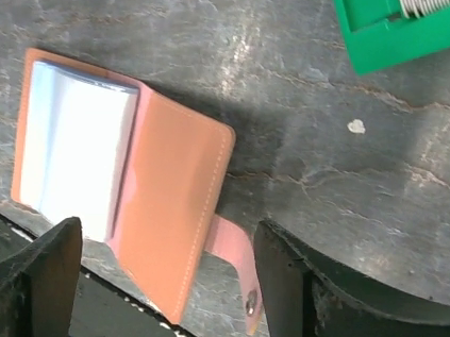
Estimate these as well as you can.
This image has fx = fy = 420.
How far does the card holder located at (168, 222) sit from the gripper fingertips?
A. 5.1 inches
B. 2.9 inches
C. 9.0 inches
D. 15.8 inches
B.
